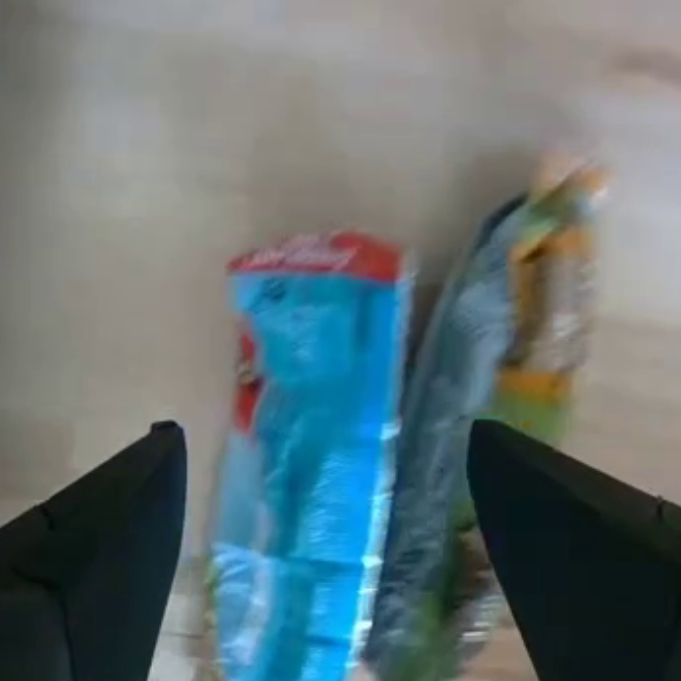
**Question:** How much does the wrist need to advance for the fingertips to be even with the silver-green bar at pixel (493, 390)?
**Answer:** 0.015 m

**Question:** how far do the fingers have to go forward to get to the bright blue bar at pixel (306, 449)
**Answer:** 0.006 m

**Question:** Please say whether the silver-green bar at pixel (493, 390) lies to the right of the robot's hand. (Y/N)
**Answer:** Y

